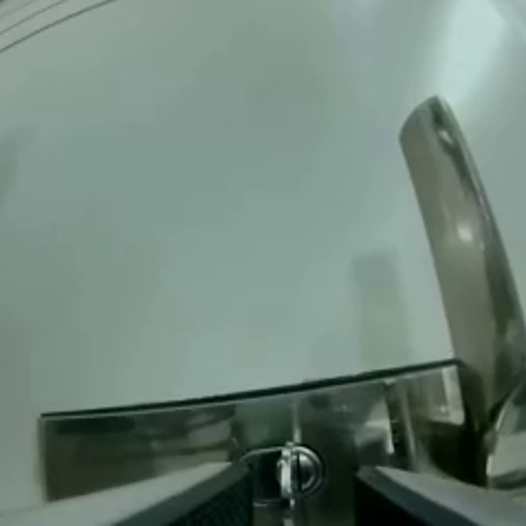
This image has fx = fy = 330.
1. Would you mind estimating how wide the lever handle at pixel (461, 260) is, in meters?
0.023 meters
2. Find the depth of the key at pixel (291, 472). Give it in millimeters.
125 millimeters
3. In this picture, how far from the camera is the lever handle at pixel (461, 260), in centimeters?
9.6 centimeters
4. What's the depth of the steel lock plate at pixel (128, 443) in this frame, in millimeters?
135 millimeters
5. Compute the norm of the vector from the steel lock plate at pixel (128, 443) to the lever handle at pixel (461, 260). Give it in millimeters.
156 millimeters
